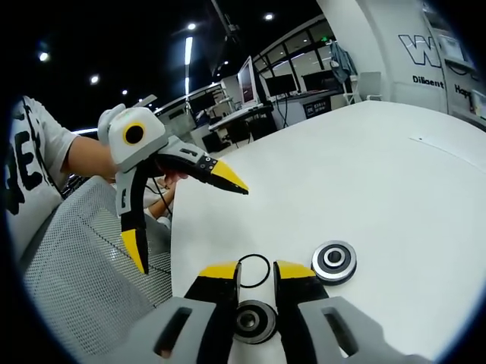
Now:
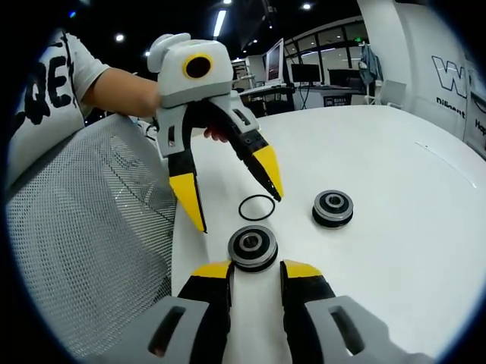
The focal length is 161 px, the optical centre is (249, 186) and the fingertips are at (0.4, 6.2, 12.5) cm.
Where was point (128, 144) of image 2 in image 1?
[108, 206]
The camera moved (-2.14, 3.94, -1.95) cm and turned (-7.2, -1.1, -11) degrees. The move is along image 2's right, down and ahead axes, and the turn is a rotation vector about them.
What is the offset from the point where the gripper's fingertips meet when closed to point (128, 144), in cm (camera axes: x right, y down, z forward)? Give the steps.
Same point in image 1: (108, 206)
Lens distortion: too large to triangulate
Depth ≈ 19.9 cm
Right of the camera ≈ -19.5 cm
Down from the camera ≈ -6.7 cm
Offset = (right, down, depth) − fingertips = (-19.5, -6.7, 19.9) − (0.4, 6.2, 12.5) = (-19.9, -12.9, 7.4) cm
If I closed now, would that point be between the fingertips? no
